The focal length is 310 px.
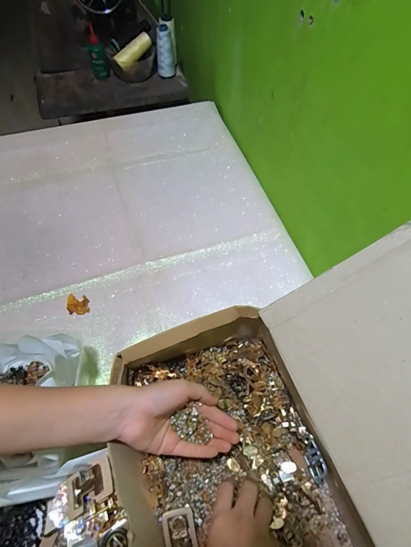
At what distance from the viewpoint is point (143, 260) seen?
553 mm

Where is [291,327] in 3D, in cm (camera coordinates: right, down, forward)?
(10.2, 6.3, 36.5)

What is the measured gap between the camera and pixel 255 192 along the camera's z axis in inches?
24.81

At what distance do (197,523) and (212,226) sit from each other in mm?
444

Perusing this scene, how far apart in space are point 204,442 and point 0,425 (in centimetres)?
20.3

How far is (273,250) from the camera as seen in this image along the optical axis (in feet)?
1.85

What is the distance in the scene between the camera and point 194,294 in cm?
52.1

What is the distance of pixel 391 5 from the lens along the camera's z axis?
292mm

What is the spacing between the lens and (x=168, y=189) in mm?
642

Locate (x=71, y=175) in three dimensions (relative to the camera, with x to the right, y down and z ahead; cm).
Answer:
(-28.5, -20.8, 66.3)

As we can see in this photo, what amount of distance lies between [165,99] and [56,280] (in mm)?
572

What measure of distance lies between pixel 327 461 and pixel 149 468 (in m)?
0.21

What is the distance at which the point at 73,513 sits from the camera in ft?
1.04

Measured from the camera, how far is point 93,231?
0.58 meters

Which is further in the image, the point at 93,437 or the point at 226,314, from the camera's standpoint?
the point at 226,314

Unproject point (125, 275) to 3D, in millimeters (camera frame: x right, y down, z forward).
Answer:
(-138, 3, 536)

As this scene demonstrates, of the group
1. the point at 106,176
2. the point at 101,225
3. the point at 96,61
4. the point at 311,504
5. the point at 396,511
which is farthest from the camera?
the point at 96,61

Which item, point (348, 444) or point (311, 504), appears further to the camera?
point (311, 504)

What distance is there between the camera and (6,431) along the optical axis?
26.8cm

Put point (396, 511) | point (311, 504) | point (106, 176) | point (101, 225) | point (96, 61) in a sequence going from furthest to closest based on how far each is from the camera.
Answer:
point (96, 61)
point (106, 176)
point (101, 225)
point (311, 504)
point (396, 511)

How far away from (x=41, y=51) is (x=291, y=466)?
1062mm

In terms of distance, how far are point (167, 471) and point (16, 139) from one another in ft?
2.35

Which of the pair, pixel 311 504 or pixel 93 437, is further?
pixel 311 504
